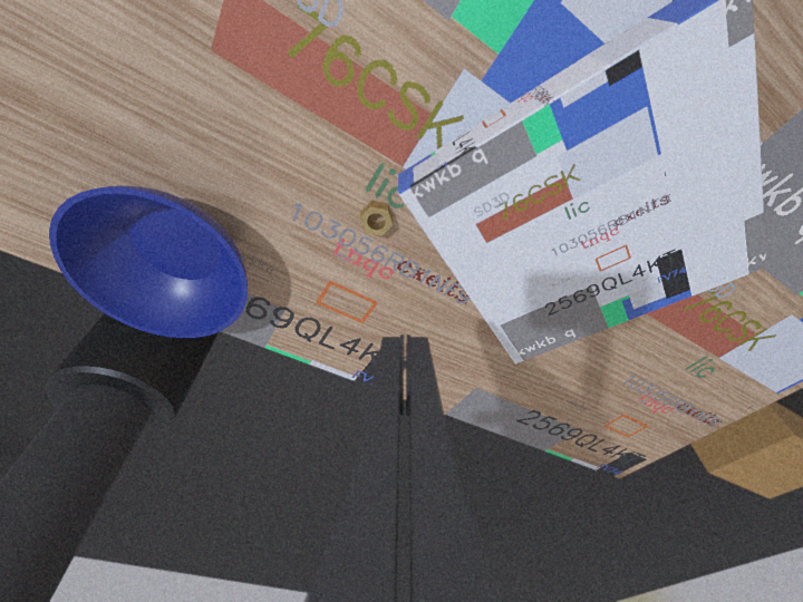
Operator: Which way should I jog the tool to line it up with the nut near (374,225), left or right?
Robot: Left
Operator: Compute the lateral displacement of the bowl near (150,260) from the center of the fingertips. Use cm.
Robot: 15.2 cm to the left
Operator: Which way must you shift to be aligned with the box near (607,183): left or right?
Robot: Right
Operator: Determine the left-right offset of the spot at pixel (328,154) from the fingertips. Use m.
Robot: 0.039 m to the left
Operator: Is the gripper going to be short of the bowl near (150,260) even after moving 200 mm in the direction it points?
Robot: No
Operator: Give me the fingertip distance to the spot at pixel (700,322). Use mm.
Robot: Around 257 mm
